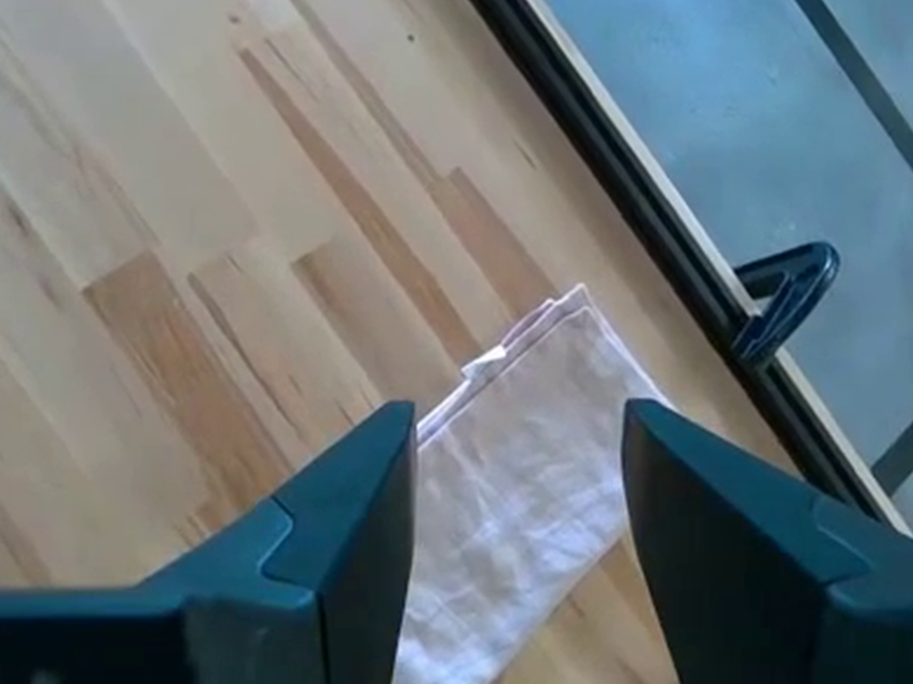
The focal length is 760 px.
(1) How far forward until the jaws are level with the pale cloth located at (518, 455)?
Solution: Roughly 26 cm
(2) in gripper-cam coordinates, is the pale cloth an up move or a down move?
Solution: Down
